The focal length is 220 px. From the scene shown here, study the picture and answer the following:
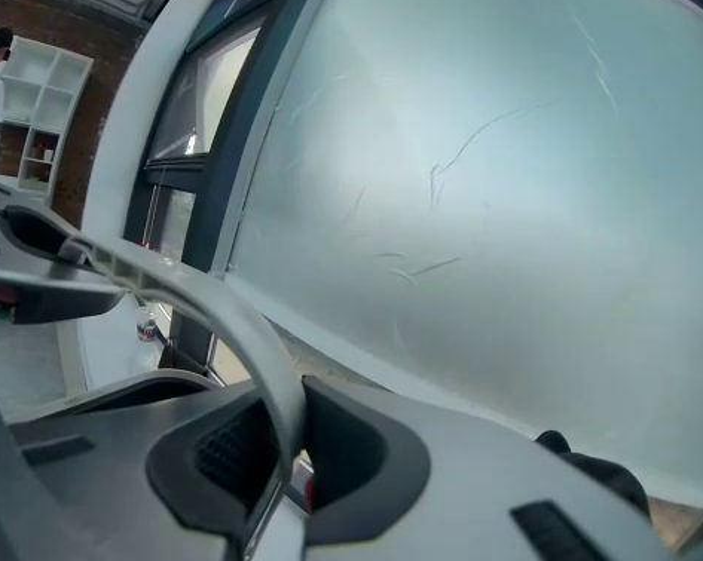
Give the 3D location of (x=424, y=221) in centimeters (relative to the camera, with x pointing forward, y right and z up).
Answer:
(38.1, 12.7, 9.9)

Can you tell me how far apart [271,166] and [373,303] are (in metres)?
0.44

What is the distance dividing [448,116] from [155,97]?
145.9 centimetres

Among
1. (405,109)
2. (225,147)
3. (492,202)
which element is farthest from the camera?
(225,147)

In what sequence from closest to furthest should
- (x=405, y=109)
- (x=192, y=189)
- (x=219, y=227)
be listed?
(x=405, y=109)
(x=219, y=227)
(x=192, y=189)

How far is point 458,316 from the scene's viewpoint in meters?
0.36

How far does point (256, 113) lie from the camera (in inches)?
18.76

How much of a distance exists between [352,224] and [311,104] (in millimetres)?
351

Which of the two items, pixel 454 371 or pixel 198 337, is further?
pixel 198 337

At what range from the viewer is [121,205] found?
79.0 cm

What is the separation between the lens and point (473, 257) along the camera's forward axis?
0.35 meters

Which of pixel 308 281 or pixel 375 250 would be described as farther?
pixel 308 281

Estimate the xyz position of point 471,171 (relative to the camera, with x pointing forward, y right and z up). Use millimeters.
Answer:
(345, 208, 177)

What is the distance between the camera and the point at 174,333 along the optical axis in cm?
53.6

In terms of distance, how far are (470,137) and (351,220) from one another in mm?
265

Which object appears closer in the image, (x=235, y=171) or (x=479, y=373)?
(x=479, y=373)

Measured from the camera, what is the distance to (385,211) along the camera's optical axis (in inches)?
16.01

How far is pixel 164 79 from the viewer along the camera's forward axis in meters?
0.69

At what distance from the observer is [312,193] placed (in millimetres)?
472

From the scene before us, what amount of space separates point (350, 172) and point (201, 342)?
0.66 metres

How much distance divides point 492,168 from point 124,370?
1.07m

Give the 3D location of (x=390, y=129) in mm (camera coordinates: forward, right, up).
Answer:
(396, 87, 293)

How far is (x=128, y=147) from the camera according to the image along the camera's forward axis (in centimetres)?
70.3
